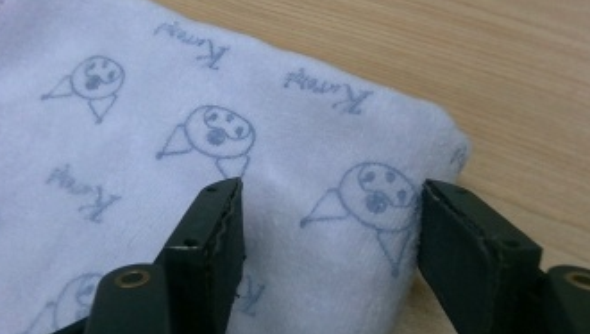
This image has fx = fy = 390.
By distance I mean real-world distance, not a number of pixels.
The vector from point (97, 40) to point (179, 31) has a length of 3.2 centimeters.
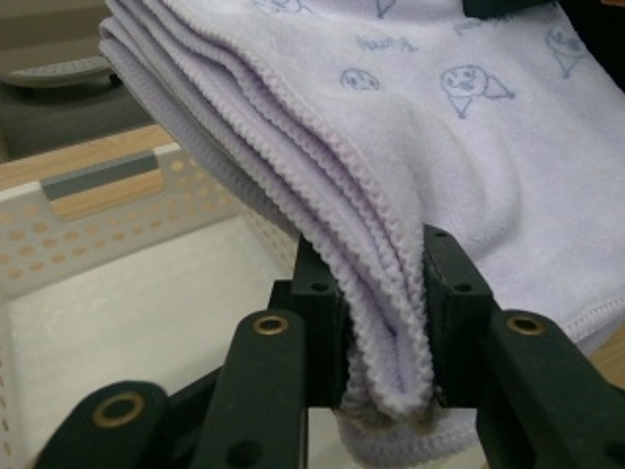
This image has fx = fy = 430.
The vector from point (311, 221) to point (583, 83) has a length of 14.4 centimeters.
